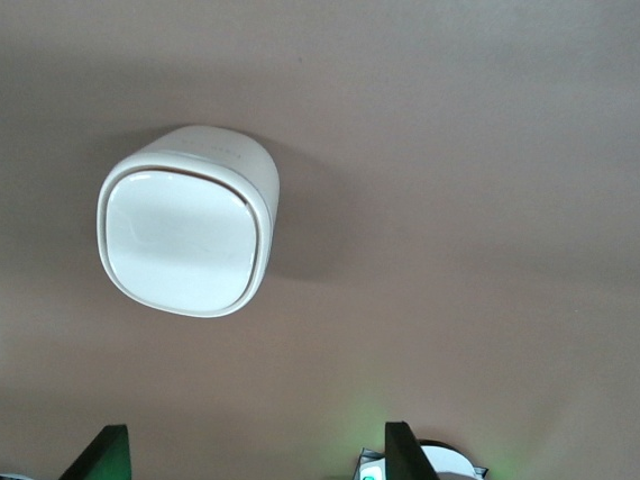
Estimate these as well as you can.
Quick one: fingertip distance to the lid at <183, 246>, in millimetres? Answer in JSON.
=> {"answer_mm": 191}
